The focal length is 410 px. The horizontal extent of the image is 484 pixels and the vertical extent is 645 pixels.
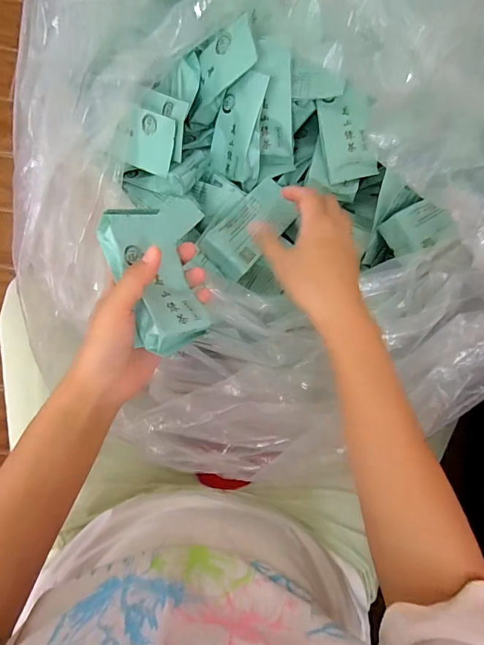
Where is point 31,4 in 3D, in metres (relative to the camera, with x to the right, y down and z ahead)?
(-0.175, -0.263, 0.337)

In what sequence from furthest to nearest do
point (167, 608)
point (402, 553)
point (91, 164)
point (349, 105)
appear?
point (349, 105) > point (91, 164) > point (402, 553) > point (167, 608)

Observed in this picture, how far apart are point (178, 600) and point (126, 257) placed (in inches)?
9.61

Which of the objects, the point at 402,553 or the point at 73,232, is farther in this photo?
the point at 73,232

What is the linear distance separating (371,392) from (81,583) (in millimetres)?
276

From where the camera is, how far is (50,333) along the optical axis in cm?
37.6

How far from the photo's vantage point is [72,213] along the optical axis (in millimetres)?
375

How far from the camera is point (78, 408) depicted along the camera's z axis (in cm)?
29.9

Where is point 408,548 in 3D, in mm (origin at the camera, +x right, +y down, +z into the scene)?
(119, 161, 290)

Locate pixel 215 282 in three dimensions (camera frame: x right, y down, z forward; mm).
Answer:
(-28, -43, 434)

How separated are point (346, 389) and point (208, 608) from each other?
6.99 inches

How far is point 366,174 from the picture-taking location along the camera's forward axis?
429mm

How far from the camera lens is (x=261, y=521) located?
15.92 inches

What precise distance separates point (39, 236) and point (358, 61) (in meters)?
0.363

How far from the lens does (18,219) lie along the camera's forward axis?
0.354m

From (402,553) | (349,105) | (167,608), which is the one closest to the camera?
(167,608)

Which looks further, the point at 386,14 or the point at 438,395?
the point at 386,14

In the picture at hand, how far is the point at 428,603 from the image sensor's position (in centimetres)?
27.8

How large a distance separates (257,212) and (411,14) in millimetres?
247

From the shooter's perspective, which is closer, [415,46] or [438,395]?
[438,395]

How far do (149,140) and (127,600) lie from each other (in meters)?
0.393

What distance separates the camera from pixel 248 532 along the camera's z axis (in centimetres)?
38.2

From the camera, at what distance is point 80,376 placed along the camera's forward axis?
29.6 cm
